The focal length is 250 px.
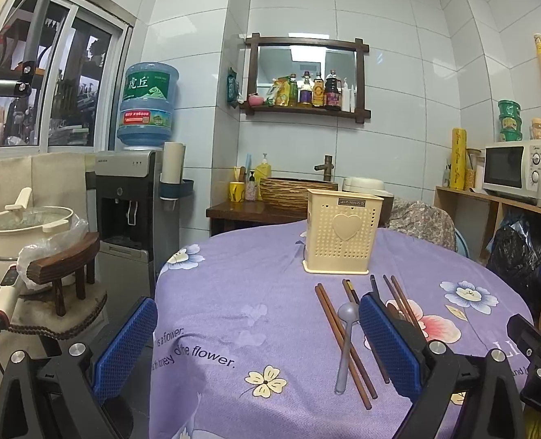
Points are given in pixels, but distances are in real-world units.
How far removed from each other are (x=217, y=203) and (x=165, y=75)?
26.49 inches

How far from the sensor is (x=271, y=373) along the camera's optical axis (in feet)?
0.698

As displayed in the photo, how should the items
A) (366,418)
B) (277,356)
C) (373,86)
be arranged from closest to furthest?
1. (366,418)
2. (277,356)
3. (373,86)

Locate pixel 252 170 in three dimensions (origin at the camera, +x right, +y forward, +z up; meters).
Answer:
(-0.107, 1.492, 0.299)

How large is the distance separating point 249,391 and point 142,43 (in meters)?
1.599

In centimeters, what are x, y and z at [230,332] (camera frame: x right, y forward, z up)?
(-4.7, 27.3, -13.5)

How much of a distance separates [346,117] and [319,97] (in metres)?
0.195

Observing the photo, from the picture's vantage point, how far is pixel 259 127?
1.443m

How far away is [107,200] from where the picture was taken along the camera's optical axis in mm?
931

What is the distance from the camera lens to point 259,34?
1296 millimetres

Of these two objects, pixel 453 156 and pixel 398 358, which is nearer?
pixel 398 358

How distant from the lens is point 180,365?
224mm

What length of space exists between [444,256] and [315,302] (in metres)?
0.481

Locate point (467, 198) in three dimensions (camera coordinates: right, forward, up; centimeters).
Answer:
(122.6, 119.3, 13.7)

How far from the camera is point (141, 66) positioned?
822 millimetres

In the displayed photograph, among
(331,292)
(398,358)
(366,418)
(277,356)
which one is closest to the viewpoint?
(398,358)

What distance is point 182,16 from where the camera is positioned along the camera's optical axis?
0.981 metres

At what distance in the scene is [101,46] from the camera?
2.691ft

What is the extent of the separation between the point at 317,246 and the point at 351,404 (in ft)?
1.025

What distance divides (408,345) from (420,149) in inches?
63.65

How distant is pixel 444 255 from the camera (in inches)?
23.34

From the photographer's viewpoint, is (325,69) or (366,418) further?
(325,69)

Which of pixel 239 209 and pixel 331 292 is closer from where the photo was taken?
pixel 331 292
